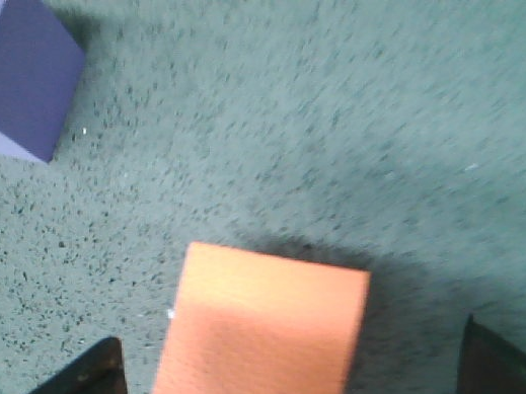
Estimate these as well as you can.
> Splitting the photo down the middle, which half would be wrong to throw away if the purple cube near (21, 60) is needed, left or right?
left
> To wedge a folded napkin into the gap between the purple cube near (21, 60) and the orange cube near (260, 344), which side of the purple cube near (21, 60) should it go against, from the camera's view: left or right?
right
